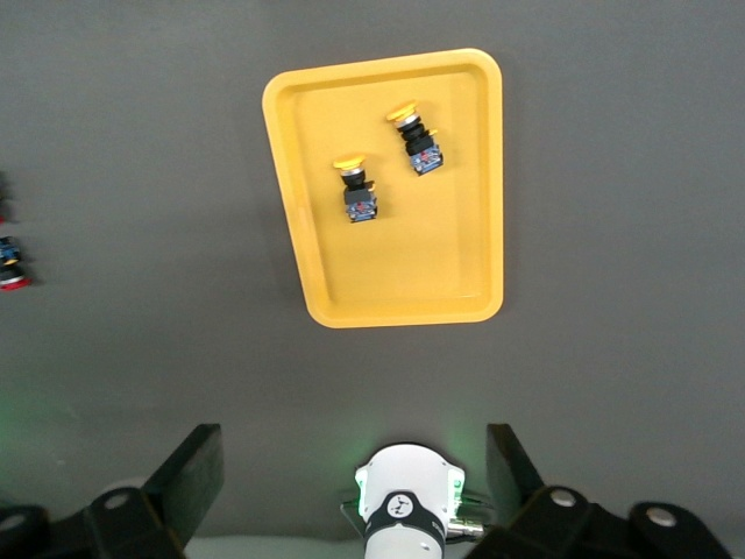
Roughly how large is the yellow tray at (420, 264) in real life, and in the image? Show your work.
Real size ≈ 33.4 cm
Edges: (380, 59), (394, 324)
Size in pixels = √((394 − 380)² + (324 − 59)²) = 265 px
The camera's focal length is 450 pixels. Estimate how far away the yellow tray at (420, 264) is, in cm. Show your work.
Depth = focal length × real size / size in pixels = 450 × 33.4 / 265 = 56.7 cm
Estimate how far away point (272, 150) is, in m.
0.53
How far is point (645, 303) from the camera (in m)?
0.60
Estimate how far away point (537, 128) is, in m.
0.52
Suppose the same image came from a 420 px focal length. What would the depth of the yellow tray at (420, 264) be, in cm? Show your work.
Depth = focal length × real size / size in pixels = 420 × 33.4 / 265 = 52.9 cm
